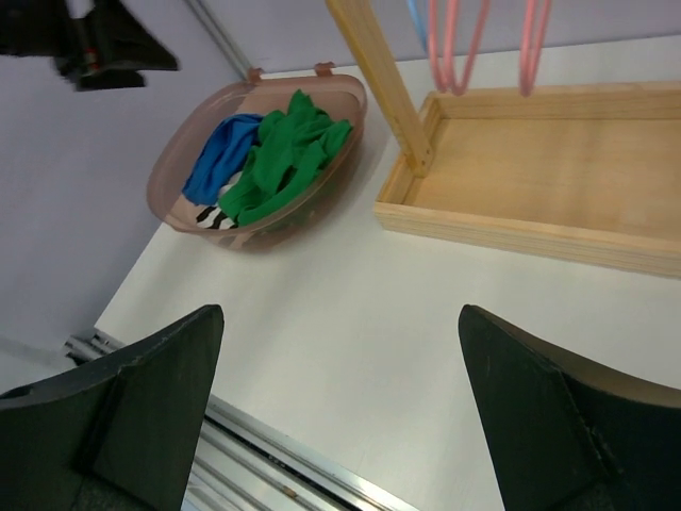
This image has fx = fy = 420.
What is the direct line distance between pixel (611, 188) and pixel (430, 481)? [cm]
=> 40.2 cm.
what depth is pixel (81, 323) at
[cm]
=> 84.5 cm.
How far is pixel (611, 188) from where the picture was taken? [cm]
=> 50.3 cm.
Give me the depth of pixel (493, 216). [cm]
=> 55.3 cm.
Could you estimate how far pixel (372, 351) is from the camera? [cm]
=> 53.6 cm.
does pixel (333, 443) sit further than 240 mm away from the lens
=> Yes.
